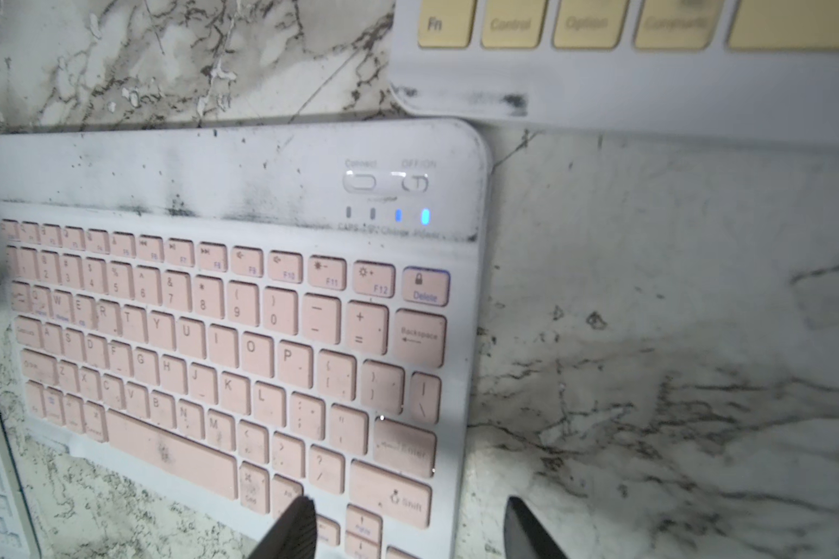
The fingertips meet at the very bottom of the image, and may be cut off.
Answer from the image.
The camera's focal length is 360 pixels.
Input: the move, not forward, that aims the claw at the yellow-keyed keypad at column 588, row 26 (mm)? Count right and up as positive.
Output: [40, 106]
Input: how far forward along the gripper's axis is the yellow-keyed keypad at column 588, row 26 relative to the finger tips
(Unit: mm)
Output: 40
